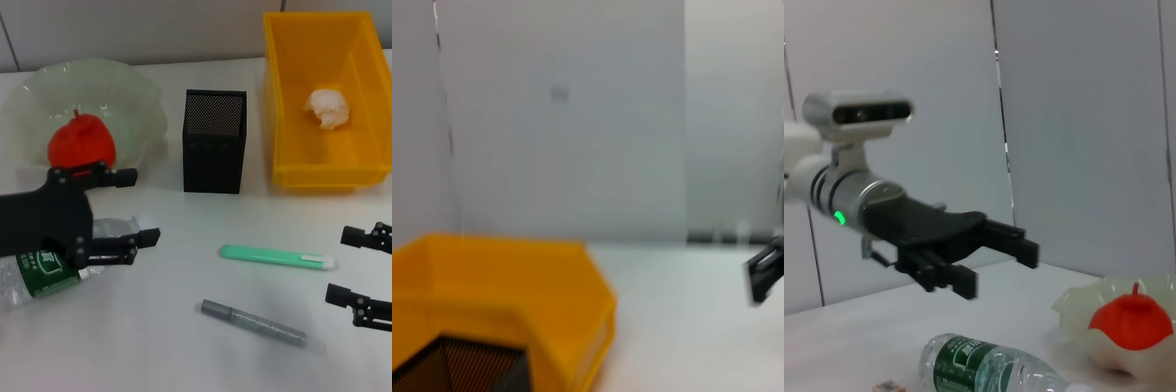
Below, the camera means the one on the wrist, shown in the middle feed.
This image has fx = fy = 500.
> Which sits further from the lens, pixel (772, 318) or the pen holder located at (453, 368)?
pixel (772, 318)
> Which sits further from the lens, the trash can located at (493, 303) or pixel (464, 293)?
pixel (464, 293)
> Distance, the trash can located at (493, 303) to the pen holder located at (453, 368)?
5.2 cm
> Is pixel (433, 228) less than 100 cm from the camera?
yes
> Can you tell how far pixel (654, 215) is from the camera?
83.7 cm
